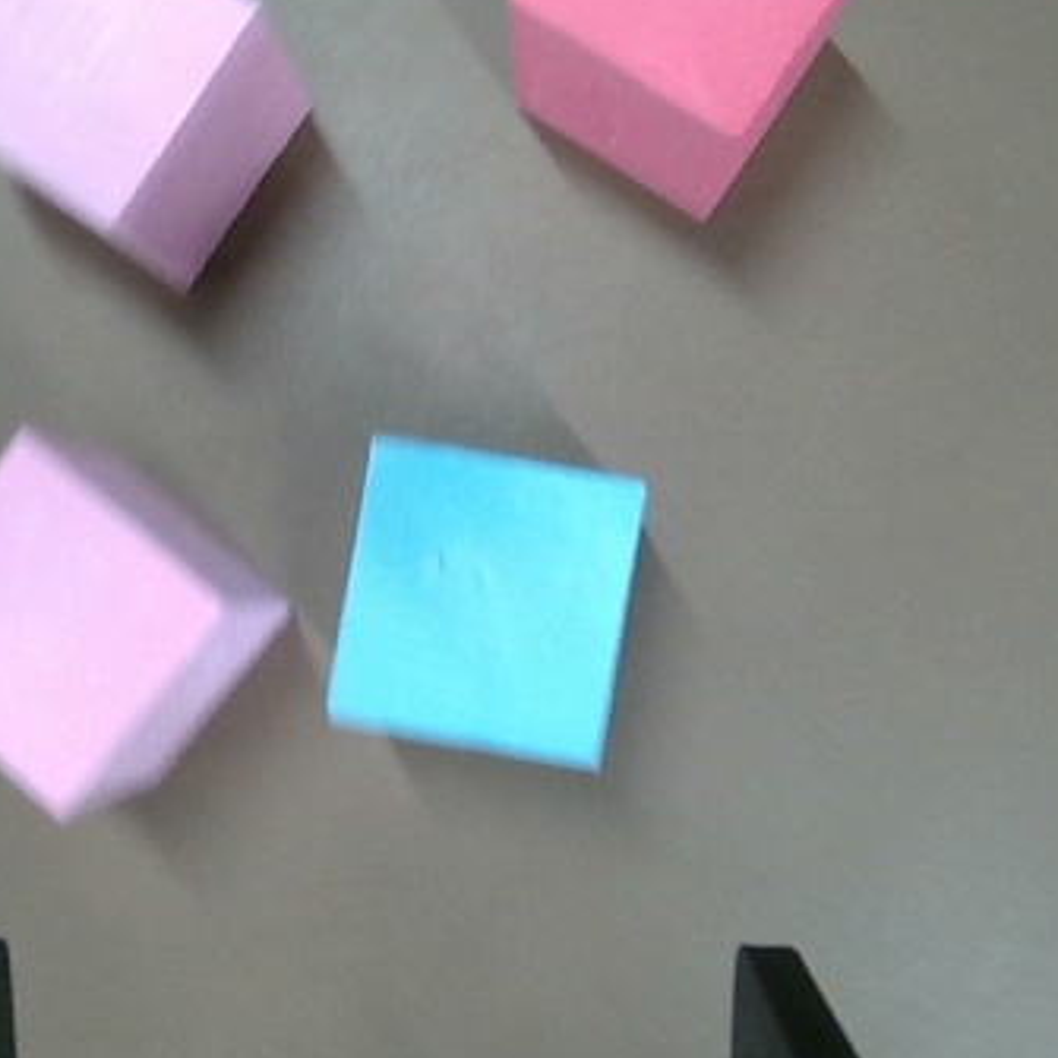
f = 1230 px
<question>If you trim the photo inward from its left edge, which gets cut off first, the pink block at x=71, y=617 or the light blue block at x=487, y=604?</question>
<answer>the pink block</answer>
<question>To remove the pink block at x=71, y=617 from the shot by discarding one half, left or right, which half goes?</question>
<answer>left</answer>
